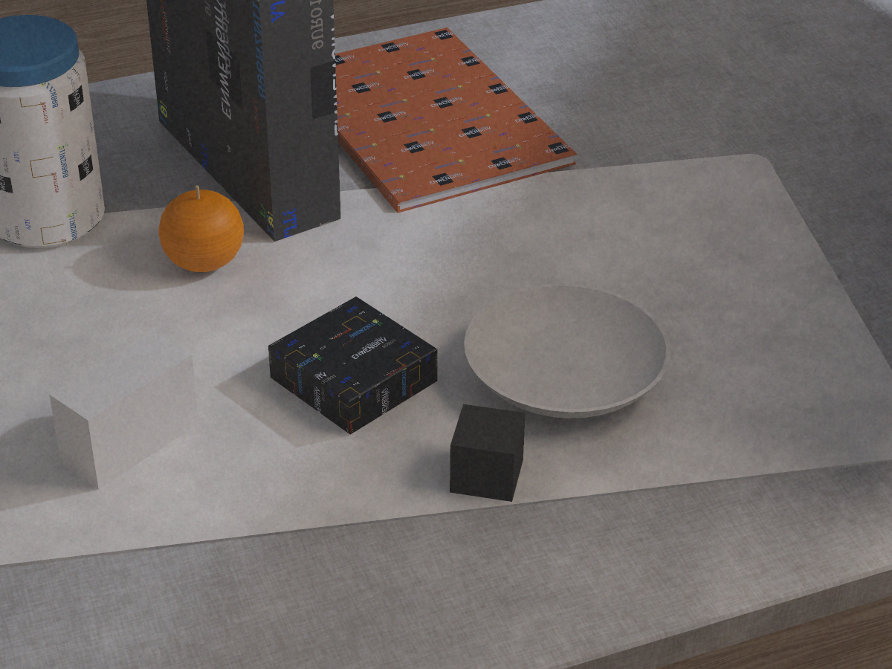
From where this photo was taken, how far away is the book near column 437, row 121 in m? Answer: 1.43
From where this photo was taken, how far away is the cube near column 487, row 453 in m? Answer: 1.08
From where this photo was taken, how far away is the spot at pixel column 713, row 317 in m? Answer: 1.25
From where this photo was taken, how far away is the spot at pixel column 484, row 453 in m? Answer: 1.08
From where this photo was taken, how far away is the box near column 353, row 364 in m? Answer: 1.16
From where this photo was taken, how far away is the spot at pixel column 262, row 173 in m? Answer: 1.29
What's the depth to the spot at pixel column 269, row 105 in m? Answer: 1.24
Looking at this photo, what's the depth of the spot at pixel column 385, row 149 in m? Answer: 1.39
